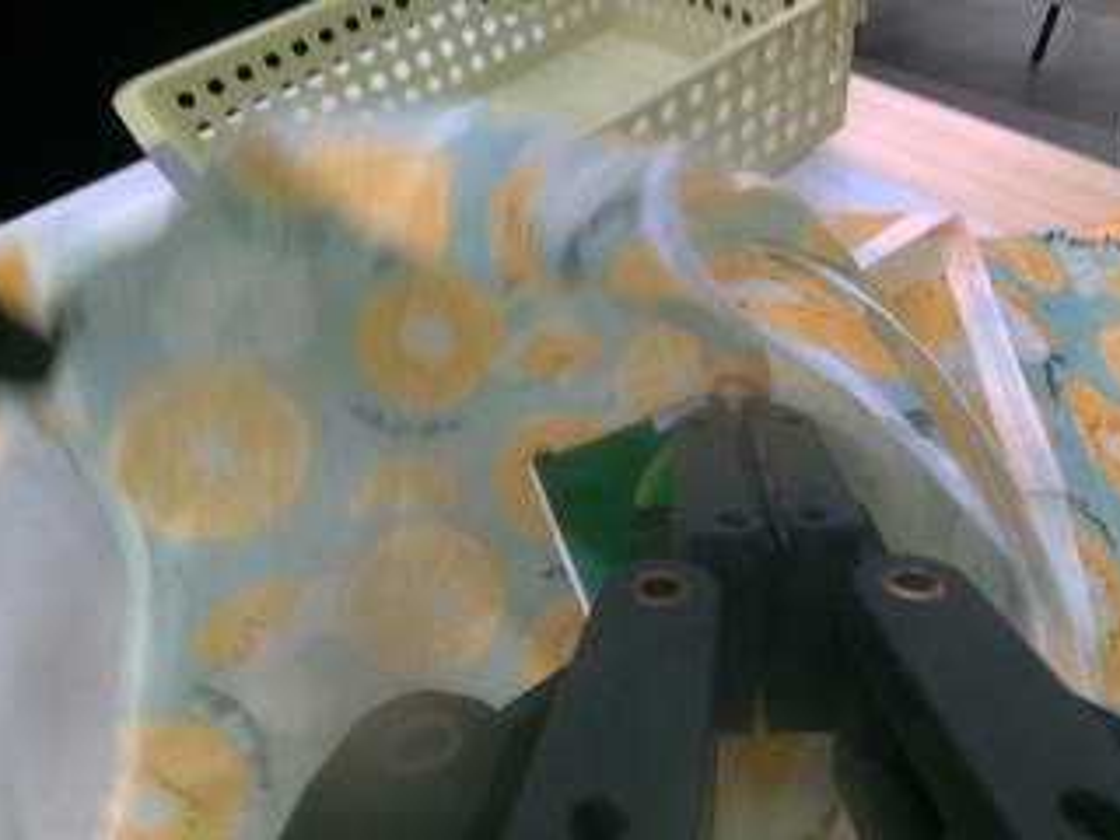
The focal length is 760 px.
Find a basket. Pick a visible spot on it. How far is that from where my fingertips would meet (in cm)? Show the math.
Where the fingertips would meet: pixel (730, 463), depth ≈ 11.2 cm
Basket: pixel (715, 75), depth ≈ 30.3 cm
Forward = object depth - fingertip depth = 30.3 - 11.2 = 19.1 cm
Right of the fingertips ≈ 0.9 cm
Down from the fingertips ≈ -14.4 cm
Total distance = √(forward² + right² + down²) = √(19.1² + 0.9² + (-14.4)²) = 23.9 cm
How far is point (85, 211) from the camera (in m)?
0.435
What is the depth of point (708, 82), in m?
0.302
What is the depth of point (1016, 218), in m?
0.361
